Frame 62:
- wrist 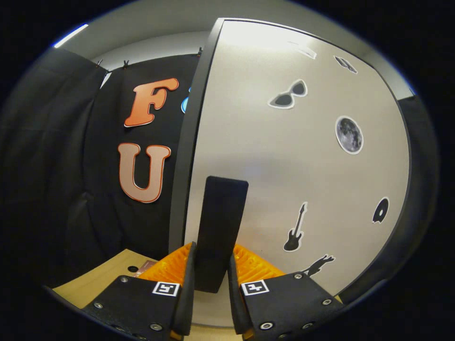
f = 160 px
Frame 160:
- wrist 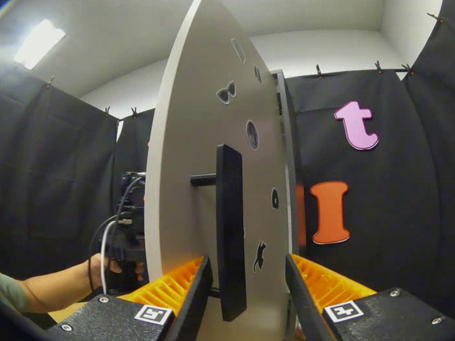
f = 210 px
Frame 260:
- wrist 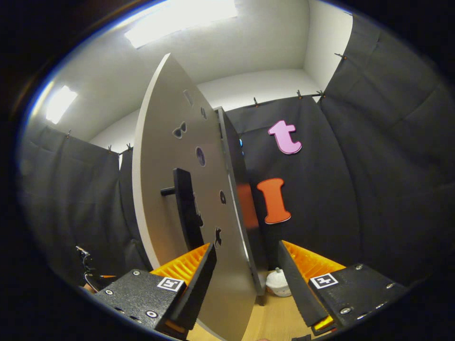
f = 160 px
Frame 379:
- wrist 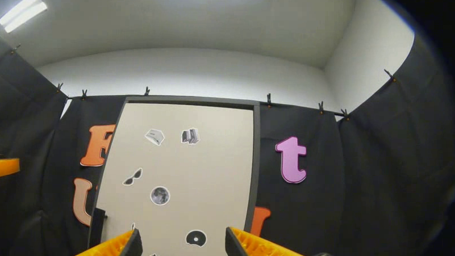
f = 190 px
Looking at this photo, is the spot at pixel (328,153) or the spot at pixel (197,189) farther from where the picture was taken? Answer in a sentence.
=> Looking at the spot at pixel (328,153) and the spot at pixel (197,189), the one further back is the spot at pixel (328,153).
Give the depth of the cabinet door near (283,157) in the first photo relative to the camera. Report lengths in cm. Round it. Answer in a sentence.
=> The cabinet door near (283,157) in the first photo lies at roughly 13cm from the camera.
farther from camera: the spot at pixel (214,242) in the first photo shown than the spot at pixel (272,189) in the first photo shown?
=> No.
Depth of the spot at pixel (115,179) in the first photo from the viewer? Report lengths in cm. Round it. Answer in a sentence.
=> Measured from the camera, the spot at pixel (115,179) in the first photo is 58cm away.
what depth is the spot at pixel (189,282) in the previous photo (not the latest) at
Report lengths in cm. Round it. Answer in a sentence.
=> The camera is separated from the spot at pixel (189,282) in the previous photo (not the latest) by 8cm.
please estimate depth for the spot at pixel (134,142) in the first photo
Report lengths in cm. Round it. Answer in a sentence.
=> Along the camera's viewing axis, the spot at pixel (134,142) in the first photo is 57cm out.
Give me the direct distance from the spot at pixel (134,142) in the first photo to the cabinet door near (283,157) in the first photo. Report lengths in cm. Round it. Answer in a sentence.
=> The distance from the spot at pixel (134,142) in the first photo to the cabinet door near (283,157) in the first photo is 64cm.
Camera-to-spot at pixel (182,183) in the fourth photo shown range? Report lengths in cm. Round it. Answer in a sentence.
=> The distance from the camera to the spot at pixel (182,183) in the fourth photo shown is 41cm.
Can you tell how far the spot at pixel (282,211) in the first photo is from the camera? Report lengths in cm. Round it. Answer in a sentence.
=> The z-distance from the camera to the spot at pixel (282,211) in the first photo is 13cm.
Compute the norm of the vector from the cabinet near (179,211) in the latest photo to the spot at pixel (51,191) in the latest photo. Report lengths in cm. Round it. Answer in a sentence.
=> From the cabinet near (179,211) in the latest photo to the spot at pixel (51,191) in the latest photo it is 95cm.
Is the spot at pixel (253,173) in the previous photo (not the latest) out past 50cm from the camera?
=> Yes.
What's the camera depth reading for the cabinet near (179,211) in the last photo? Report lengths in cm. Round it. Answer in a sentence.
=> From the lens, the cabinet near (179,211) in the last photo is about 37cm away.
